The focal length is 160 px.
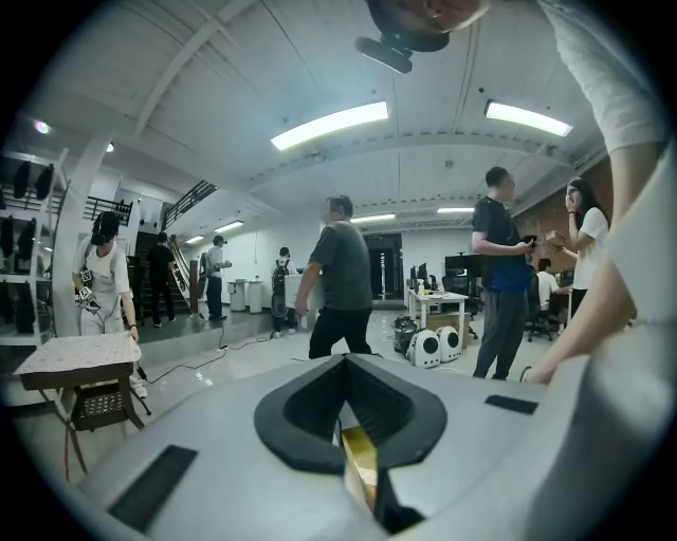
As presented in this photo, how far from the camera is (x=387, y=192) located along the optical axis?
10.339 feet

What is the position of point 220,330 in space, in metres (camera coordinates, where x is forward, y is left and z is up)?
(2.056, 1.853, -0.919)

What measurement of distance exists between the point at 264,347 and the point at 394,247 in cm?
421.1

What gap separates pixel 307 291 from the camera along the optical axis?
3.278 feet

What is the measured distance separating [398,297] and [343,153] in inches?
157.96

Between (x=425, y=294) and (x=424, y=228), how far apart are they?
2.995m

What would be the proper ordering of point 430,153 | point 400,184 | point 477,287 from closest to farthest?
point 430,153 < point 400,184 < point 477,287

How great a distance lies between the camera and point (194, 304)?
116.04 inches

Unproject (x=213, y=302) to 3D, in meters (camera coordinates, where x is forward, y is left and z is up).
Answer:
(2.584, 2.453, -0.611)

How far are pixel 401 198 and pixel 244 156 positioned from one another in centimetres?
321.0

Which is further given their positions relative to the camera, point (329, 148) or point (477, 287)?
point (477, 287)

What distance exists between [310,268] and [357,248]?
1.083 ft

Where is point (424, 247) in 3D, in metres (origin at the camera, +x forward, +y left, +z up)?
(4.352, -2.507, 0.697)

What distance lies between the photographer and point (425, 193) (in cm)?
307.9

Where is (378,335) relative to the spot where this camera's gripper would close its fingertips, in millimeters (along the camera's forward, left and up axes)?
(2534, -666, -1078)

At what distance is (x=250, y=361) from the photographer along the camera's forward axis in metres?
1.700

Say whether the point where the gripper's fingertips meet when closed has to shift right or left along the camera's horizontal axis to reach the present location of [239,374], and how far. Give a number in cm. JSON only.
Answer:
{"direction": "left", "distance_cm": 109.7}

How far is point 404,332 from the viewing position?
1920mm

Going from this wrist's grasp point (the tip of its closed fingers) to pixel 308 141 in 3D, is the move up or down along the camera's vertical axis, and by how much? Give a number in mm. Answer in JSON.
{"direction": "up", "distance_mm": 1793}

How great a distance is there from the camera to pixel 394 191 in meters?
3.091

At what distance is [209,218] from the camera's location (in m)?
3.668

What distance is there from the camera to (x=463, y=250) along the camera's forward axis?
400.6cm

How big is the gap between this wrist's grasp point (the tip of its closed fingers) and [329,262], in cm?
89.5

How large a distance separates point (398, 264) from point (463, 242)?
84.18 inches

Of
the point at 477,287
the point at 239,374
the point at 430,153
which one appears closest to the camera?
the point at 239,374

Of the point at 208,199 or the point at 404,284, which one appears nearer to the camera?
the point at 208,199

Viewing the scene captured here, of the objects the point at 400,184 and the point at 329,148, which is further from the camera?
the point at 400,184
